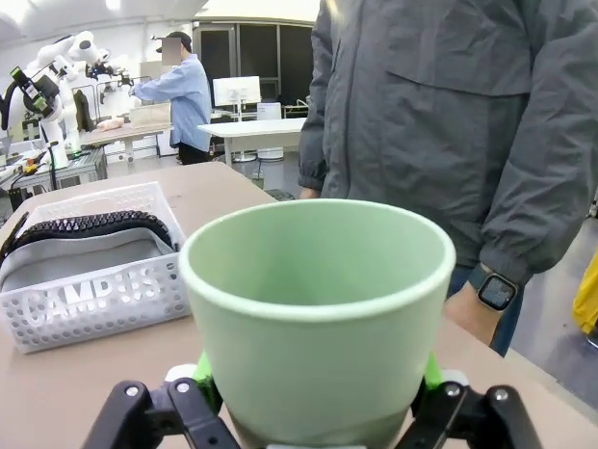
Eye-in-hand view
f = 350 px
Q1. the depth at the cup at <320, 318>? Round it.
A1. That's 6 centimeters.

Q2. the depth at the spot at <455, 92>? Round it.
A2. That's 35 centimeters.

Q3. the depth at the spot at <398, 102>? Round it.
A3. That's 40 centimeters.

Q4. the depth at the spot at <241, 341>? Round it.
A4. That's 7 centimeters.

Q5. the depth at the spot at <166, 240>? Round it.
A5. That's 32 centimeters.

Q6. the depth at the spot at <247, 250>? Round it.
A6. That's 12 centimeters.

